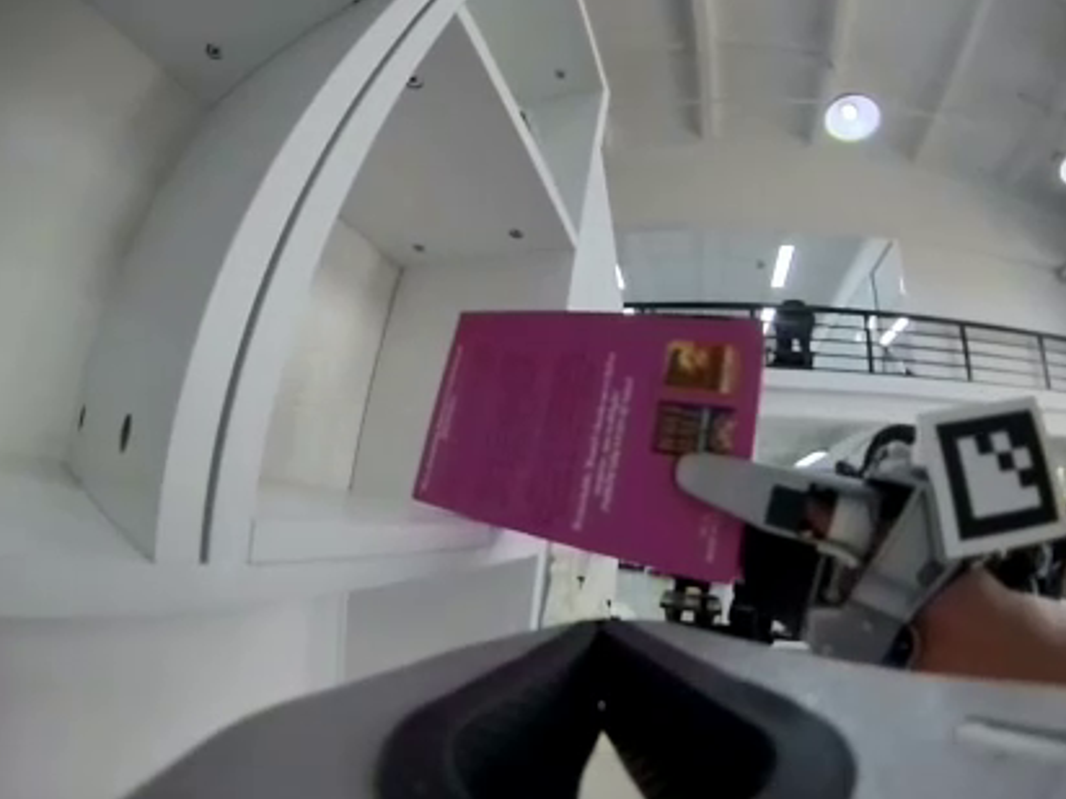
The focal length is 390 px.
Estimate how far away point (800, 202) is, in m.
3.34
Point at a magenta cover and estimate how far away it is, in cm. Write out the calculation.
Location: (565, 417)
Endpoints: (575, 546), (601, 315)
Apparent size = √((601 − 575)² + (546 − 315)²) = 232 px
Physical size ≈ 14.2 cm
Depth = focal length × physical size ÷ apparent size = 390 × 14.2 ÷ 232 = 23.9 cm
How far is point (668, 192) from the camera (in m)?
3.63
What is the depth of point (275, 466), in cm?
31.4
